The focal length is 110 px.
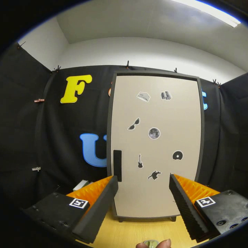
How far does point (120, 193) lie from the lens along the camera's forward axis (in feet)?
1.235

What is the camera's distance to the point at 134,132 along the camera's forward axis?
0.400 metres

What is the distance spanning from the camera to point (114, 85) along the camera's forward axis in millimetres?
426

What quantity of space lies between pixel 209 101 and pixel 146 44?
126.1 cm

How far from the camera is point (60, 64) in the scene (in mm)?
1250

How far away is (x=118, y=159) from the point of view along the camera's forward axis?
0.393 m

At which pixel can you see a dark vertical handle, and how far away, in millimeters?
(117, 165), 391 millimeters

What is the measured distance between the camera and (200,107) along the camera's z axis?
37.9cm

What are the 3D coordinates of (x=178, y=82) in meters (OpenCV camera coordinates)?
(0.219, -0.202, 0.399)

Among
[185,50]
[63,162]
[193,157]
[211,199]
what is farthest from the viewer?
[185,50]

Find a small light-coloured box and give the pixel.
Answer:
[81, 184]

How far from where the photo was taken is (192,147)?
36.6 centimetres

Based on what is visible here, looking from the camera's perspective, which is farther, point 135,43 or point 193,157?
point 135,43

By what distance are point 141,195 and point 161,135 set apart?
11.66 inches

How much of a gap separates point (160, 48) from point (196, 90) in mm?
1392

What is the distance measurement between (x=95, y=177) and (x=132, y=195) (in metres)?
0.605

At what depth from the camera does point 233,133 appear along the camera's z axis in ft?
2.196

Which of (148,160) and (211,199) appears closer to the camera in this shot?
(211,199)

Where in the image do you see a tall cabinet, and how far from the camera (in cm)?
(158, 144), 38.5 cm

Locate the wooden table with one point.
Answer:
(133, 233)

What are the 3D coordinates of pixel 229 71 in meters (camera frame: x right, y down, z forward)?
(1.794, -1.137, 1.105)
